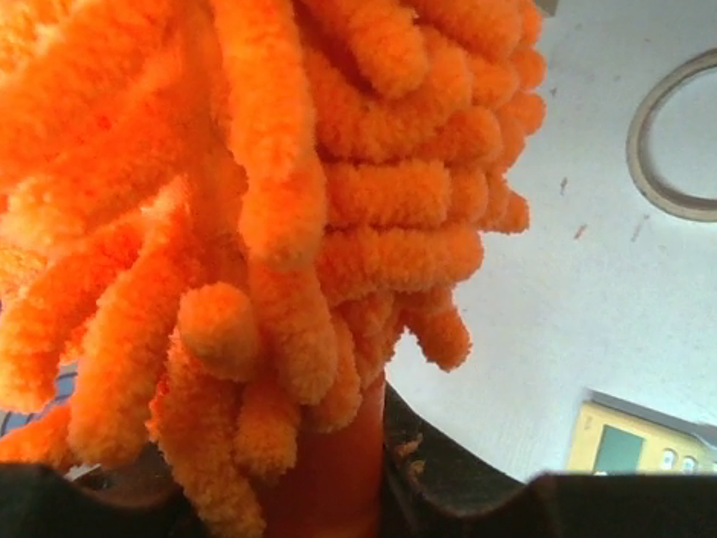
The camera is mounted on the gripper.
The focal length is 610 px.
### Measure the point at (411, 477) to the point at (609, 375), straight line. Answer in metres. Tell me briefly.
The estimated distance from the point at (609, 375) to the point at (411, 477) is 0.342 meters.

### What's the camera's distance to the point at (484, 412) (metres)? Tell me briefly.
The range from the camera to the point at (484, 412) is 0.439 meters.

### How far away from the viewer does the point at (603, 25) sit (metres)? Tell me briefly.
Measured from the camera, the point at (603, 25) is 0.398 meters away.

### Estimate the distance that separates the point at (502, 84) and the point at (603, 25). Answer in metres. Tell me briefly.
The distance of the point at (502, 84) from the point at (603, 25) is about 0.370 meters.

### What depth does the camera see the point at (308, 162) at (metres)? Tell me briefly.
The point at (308, 162) is at a depth of 0.063 meters.

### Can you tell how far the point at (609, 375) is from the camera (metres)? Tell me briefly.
The distance between the lens and the point at (609, 375) is 0.383 meters.

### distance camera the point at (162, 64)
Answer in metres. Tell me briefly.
The distance from the camera to the point at (162, 64) is 0.063 meters.

